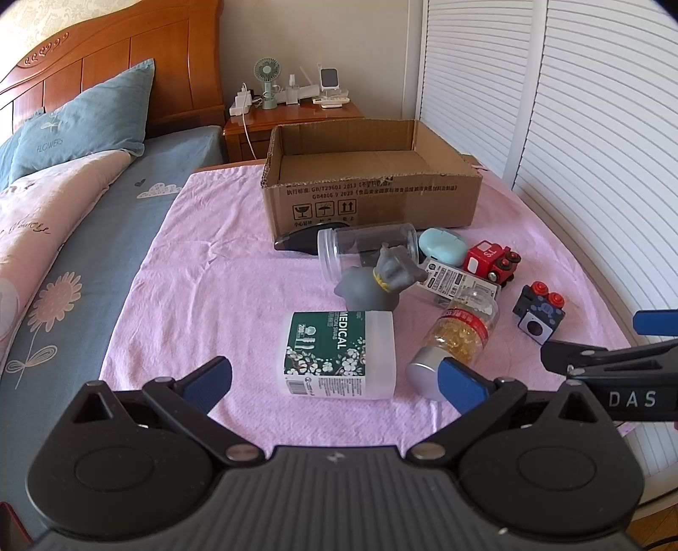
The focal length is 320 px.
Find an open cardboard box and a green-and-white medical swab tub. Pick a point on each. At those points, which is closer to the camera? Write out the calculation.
Open cardboard box: pixel (372, 199), depth: about 33.2 cm
Green-and-white medical swab tub: pixel (339, 354), depth: about 20.9 cm
Depths: 20.9 < 33.2
Closer to the camera: green-and-white medical swab tub
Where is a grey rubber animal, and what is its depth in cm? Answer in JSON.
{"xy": [377, 284], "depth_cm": 25.1}
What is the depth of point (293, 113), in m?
0.98
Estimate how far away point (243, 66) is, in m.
1.03
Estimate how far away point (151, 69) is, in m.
0.82
